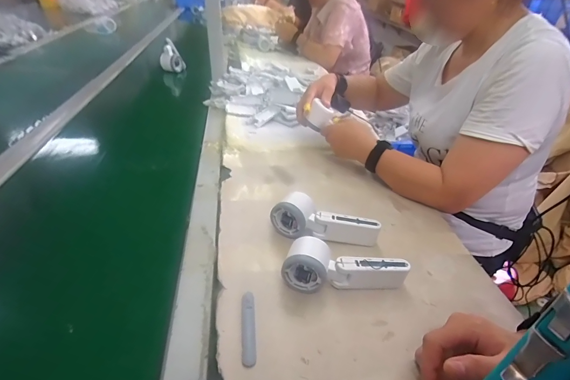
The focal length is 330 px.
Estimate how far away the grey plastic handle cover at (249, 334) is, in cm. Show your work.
Opposite edges: (248, 291), (248, 367)
Actual size: about 8.8 cm
Size in the image = 367 - 291 = 76 px
Depth = focal length * actual size / size in the image = 330 * 8.8 / 76 = 38.2 cm
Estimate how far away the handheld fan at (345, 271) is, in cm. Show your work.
Opposite edges: (286, 255), (403, 283)
Actual size: about 15.8 cm
Size in the image = sqrt((403 - 286)^2 + (283 - 255)^2) = 120 px
Depth = focal length * actual size / size in the image = 330 * 15.8 / 120 = 43.5 cm
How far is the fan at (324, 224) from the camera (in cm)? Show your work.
Opposite edges: (272, 208), (375, 243)
Actual size: about 17.3 cm
Size in the image = sqrt((375 - 272)^2 + (243 - 208)^2) = 109 px
Depth = focal length * actual size / size in the image = 330 * 17.3 / 109 = 52.4 cm
